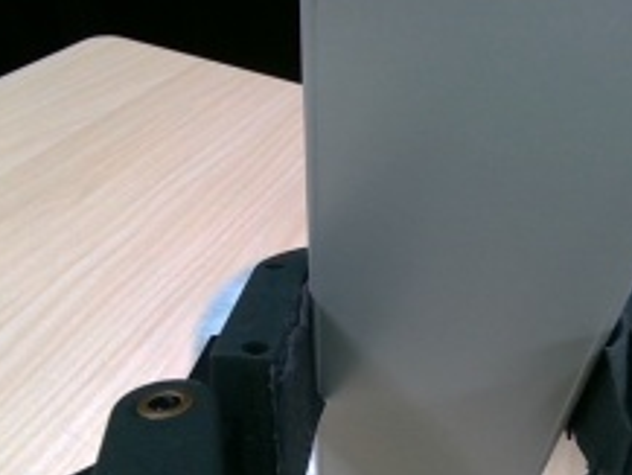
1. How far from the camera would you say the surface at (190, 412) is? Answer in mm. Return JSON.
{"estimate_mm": 70}
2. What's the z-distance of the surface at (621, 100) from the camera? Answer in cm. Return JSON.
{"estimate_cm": 6.1}
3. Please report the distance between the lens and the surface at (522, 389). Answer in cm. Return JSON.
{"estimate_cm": 8.7}
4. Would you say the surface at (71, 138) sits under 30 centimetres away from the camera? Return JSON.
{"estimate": false}
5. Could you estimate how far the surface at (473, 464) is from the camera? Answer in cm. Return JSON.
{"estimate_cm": 10.1}
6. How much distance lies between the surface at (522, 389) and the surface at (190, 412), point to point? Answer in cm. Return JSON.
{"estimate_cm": 4.6}
